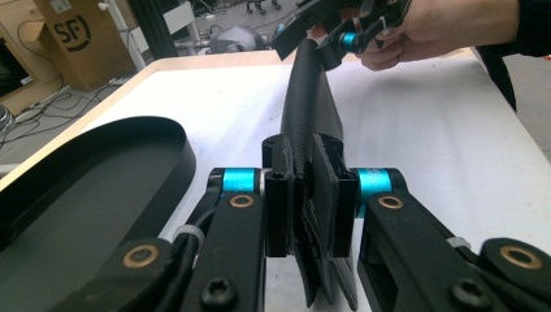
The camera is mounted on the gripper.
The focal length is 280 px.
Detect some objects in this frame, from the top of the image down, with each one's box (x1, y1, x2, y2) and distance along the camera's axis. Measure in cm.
- brown cardboard box: [22, 0, 134, 91]; 203.2 cm
- black oval tray: [0, 117, 196, 312]; 28.1 cm

